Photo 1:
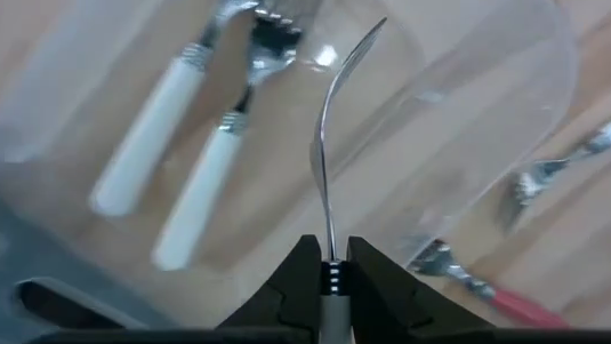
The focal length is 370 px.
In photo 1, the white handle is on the left.
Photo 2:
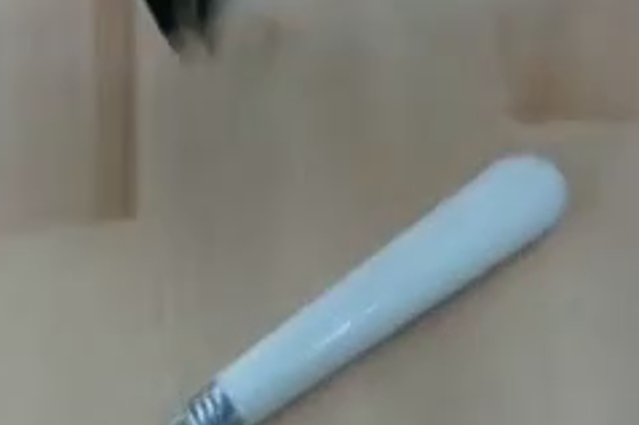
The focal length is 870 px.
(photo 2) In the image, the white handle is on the right.
